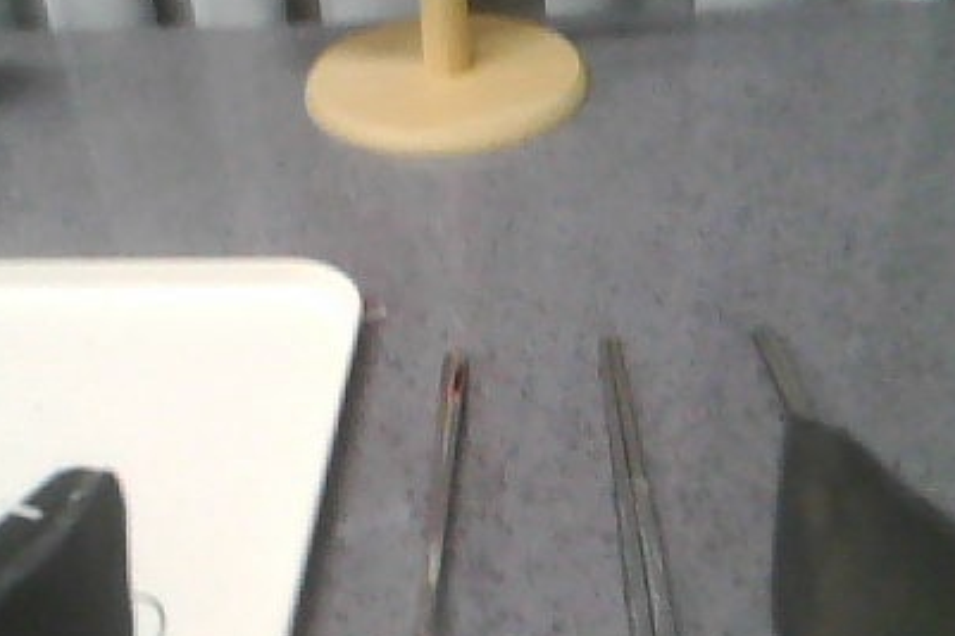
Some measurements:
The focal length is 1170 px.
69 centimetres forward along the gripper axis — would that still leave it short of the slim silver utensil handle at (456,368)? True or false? False
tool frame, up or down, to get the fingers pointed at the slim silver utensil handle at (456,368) Down
